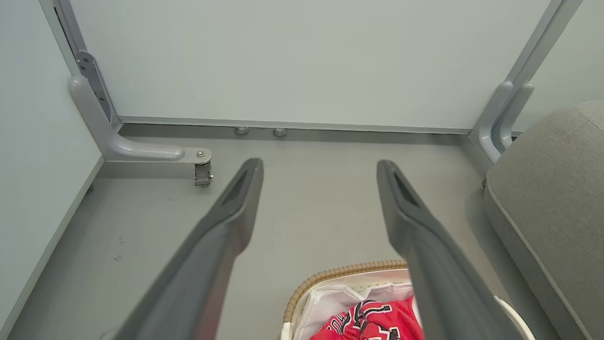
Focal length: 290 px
Operator: Quick one: depth of the jersey at <367, 333>?
Robot: about 36.8 cm
Operator: Now determine: the spot at <46, 297> or the spot at <142, 45>, which is farther from the camera?
Robot: the spot at <142, 45>
Operator: Which is closer: the spot at <420, 28>, the spot at <310, 119>?
Robot: the spot at <420, 28>
Operator: The spot at <485, 56> — depth?
Robot: about 63.7 cm
Operator: Is the camera closer to the spot at <66, 163> than to the spot at <428, 83>?
Robot: yes
